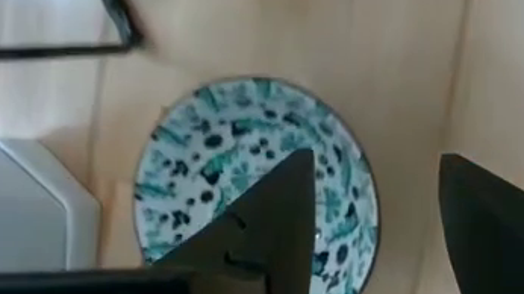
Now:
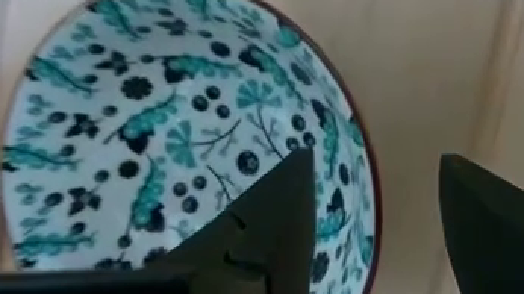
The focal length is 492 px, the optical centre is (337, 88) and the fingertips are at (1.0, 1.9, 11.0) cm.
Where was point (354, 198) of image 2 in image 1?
[363, 207]
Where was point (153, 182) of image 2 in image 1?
[222, 205]
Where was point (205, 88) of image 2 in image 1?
[258, 139]
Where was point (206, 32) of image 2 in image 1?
[263, 104]
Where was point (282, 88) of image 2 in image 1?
[312, 138]
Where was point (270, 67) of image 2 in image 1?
[304, 125]
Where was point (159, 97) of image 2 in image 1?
[227, 147]
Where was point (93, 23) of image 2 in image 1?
[195, 104]
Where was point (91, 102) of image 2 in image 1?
[186, 152]
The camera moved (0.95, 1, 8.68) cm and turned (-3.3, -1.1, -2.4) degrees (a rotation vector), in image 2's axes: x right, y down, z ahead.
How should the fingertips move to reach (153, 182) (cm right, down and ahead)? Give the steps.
Match in image 1: (222, 205)
Lens distortion: small
Without the rotation = (222, 205) rotated by (3.3, 1.1, 2.4) degrees = (229, 170)
Parallax in x = 229 - 153 = 76 px
Pixels from centre = 229 - 337 = -108 px
Depth = (focal length * move right - pixels from centre * move ahead) / parallax = (492 * 0.95 - (-108) * 8.68) / 76 = (467.4 - (-937.44)) / 76 = 1404.84 / 76 = 18.5 cm
Right of the camera = (x - centre x) * depth / focal length = (153 - 337) * 18.5 / 492 = -6.9 cm
Down from the camera = (y - centre y) * depth / focal length = (182 - 88) * 18.5 / 492 = 3.5 cm
Offset = (right, down, depth) - fingertips = (-6.9, 3.5, 18.5) - (1.0, 1.9, 11.0) = (-7.9, 1.6, 7.5) cm
Between the fingers? no
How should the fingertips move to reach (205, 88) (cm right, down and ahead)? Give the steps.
Match in image 1: (258, 139)
Lens distortion: small
Without the rotation = (258, 139) rotated by (3.3, 1.1, 2.4) degrees = (267, 107)
Parallax in x = 267 - 205 = 62 px
Pixels from centre = 267 - 337 = -70 px
Depth = (focal length * move right - pixels from centre * move ahead) / parallax = (492 * 0.95 - (-70) * 8.68) / 62 = (467.4 - (-607.6)) / 62 = 1075 / 62 = 17.3 cm
Right of the camera = (x - centre x) * depth / focal length = (205 - 337) * 17.3 / 492 = -4.6 cm
Down from the camera = (y - centre y) * depth / focal length = (88 - 88) * 17.3 / 492 = 0.0 cm
Offset = (right, down, depth) - fingertips = (-4.6, 0.0, 17.3) - (1.0, 1.9, 11.0) = (-5.6, -1.9, 6.3) cm
Between the fingers? no
